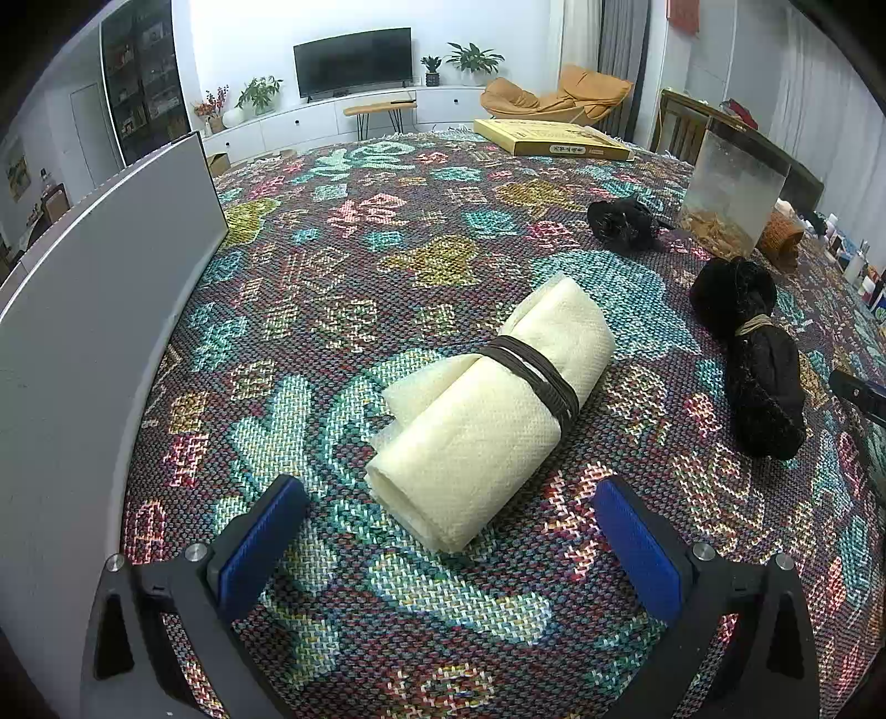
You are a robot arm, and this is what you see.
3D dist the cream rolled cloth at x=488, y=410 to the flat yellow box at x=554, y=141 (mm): 373
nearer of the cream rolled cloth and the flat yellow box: cream rolled cloth
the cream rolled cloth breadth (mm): 43
